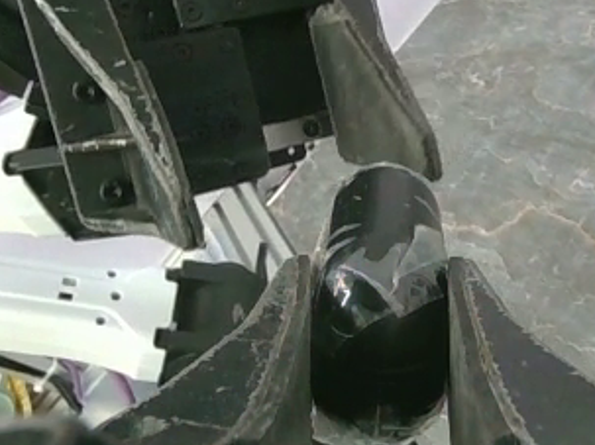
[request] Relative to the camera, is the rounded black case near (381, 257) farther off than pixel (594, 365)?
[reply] nope
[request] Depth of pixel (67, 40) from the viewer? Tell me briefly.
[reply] The camera is separated from pixel (67, 40) by 7.8 inches.
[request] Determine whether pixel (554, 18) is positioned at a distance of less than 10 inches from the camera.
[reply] nope
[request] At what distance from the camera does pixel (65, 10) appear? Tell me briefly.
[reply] From the viewpoint of this photo, pixel (65, 10) is 8.0 inches away.
